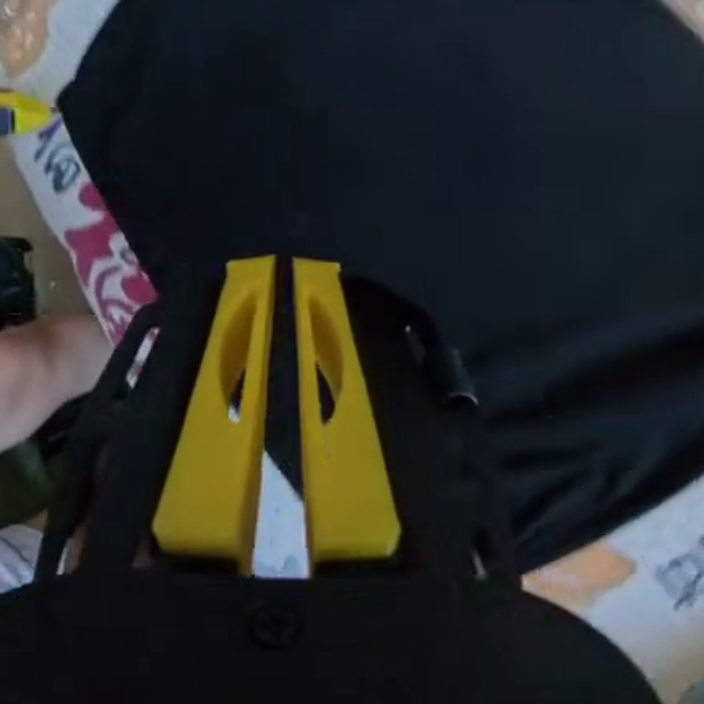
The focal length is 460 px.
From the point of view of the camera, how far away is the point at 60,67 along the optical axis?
287 mm

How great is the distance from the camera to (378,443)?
3.02 inches

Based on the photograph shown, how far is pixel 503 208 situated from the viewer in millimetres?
204

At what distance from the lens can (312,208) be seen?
238 millimetres

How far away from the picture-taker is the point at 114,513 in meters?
0.06

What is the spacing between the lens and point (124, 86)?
264mm

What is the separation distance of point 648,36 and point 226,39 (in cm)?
23.5

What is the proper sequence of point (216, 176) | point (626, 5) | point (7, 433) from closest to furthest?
point (626, 5) → point (216, 176) → point (7, 433)

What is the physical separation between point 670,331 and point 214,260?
9.99 inches

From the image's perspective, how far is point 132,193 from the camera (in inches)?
11.16

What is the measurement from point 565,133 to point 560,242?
50mm

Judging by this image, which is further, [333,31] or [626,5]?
[333,31]

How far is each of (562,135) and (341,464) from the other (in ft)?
0.62

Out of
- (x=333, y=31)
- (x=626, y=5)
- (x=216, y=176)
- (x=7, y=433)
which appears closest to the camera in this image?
(x=626, y=5)

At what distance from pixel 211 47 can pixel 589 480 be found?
33.1 centimetres

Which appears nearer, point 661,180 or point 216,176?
point 661,180

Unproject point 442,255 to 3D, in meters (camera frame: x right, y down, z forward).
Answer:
(0.045, -0.046, 0.221)

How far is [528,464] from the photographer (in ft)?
0.76

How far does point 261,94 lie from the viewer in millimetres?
230

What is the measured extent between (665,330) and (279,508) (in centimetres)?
24.8

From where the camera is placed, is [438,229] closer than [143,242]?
Yes

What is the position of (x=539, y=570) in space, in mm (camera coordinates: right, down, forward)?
(111, 128, 247)

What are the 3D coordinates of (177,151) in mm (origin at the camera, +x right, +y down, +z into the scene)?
(-111, -128, 261)
